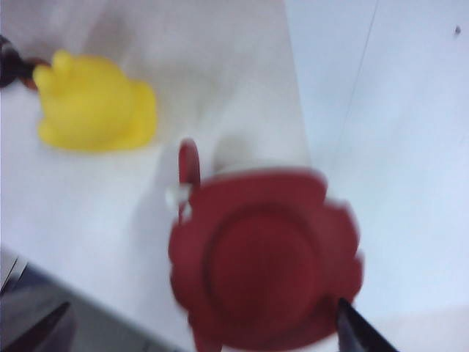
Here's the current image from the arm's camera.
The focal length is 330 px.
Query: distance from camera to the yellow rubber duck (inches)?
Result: 5.1 inches
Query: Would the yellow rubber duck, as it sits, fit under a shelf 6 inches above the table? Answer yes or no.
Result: Yes
